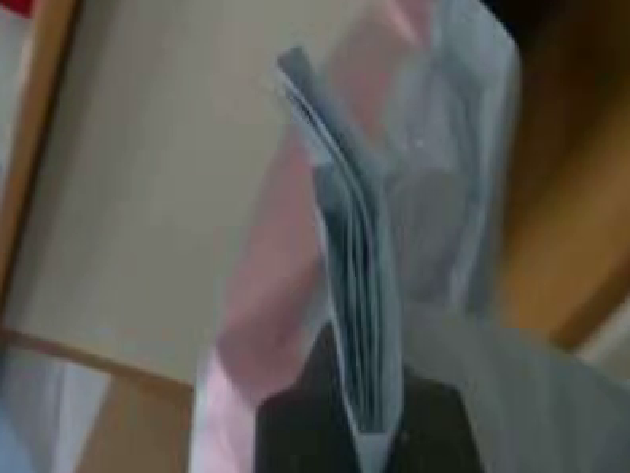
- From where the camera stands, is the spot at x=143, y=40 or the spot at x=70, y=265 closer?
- The spot at x=143, y=40
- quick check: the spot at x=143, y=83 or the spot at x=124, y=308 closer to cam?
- The spot at x=143, y=83
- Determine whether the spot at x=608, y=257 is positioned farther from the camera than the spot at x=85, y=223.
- Yep
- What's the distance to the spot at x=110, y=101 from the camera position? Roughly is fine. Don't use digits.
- Four hundred five millimetres
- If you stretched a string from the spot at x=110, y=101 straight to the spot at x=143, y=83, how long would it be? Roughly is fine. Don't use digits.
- Nineteen millimetres
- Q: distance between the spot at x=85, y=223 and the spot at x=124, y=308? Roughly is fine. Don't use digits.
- Sixty-three millimetres
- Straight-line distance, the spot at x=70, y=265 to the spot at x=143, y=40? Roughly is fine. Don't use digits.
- One hundred thirty-six millimetres
